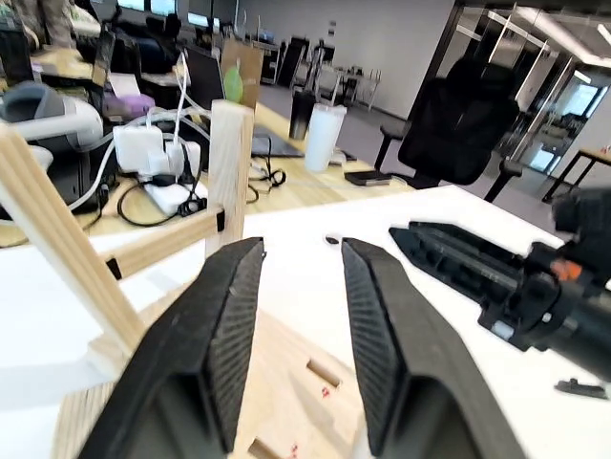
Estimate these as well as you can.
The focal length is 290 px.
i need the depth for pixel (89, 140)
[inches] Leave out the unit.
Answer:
19.4
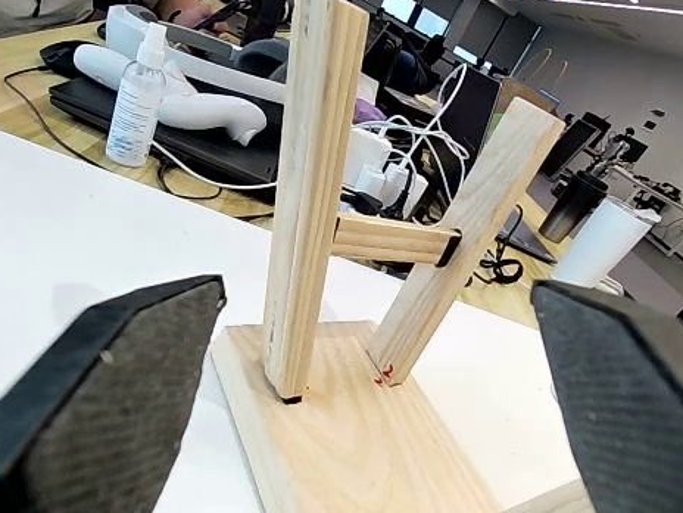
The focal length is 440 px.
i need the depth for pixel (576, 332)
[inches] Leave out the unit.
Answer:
3.0
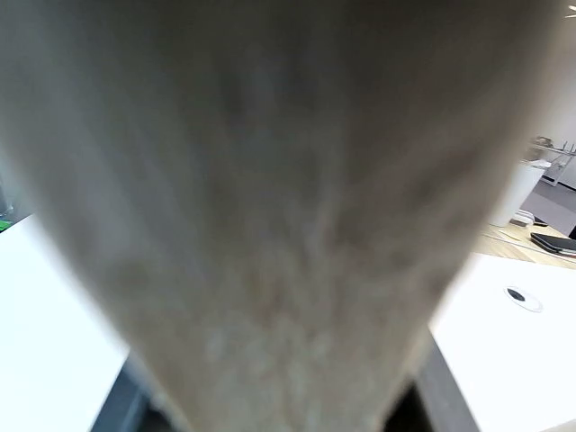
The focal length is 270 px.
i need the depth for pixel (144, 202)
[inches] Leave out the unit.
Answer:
1.6
